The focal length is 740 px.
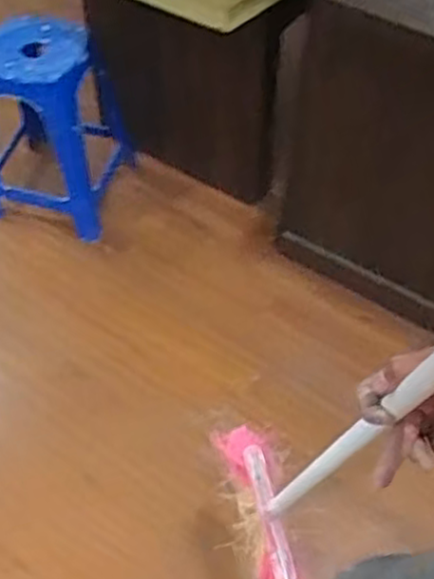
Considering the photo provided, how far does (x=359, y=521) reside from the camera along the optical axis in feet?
4.629

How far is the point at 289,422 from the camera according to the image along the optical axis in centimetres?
163.1

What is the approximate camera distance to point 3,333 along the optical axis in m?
1.784

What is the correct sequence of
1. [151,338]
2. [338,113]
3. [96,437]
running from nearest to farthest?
[338,113] → [96,437] → [151,338]

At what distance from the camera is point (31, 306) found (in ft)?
5.979

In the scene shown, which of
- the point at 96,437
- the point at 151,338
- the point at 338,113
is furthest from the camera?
the point at 151,338

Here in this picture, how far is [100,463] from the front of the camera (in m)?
1.591

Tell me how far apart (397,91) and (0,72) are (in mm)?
896

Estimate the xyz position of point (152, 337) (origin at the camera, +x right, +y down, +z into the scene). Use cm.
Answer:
(-16.1, 12.1, 180.2)

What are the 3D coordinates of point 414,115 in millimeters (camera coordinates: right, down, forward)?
(357, -315, 1399)

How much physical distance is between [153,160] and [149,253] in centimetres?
29.6

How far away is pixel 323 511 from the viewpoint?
54.48 inches

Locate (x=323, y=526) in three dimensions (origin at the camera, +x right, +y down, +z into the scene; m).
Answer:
(0.198, 0.447, 1.394)

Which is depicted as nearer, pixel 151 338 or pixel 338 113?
pixel 338 113

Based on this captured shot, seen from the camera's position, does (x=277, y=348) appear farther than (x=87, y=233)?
No

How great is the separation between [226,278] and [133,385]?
1.311ft

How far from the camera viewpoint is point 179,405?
166.8cm

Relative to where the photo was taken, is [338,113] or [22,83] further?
[22,83]

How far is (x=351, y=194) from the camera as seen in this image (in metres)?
1.556

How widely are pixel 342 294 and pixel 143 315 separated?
0.497m

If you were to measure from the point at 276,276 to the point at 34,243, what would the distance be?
63.8 cm

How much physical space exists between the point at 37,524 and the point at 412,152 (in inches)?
41.67

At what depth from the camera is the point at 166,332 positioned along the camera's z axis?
181.9 cm
